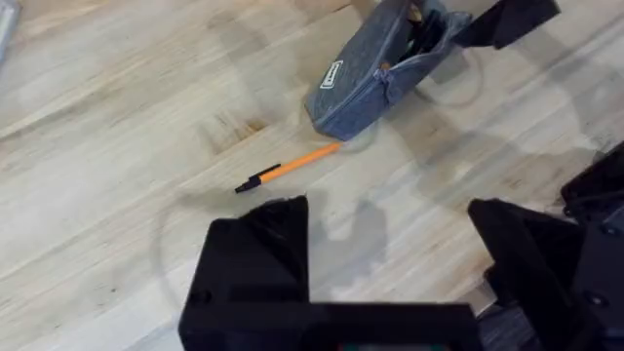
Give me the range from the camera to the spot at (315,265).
About 44.4 centimeters.
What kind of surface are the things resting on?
They are resting on a light-coloured wooden surface.
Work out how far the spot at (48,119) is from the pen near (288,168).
About 28.3 centimeters.
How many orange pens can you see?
There is one orange pen.
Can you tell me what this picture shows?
An orange and black pen lies beside an open blue-grey fabric pouch on a pale wooden surface, with black gripper parts in the foreground.
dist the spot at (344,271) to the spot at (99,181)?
About 31.2 centimeters.
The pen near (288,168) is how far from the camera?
About 44.7 centimeters.
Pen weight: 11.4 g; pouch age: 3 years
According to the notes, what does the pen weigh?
11.4 g
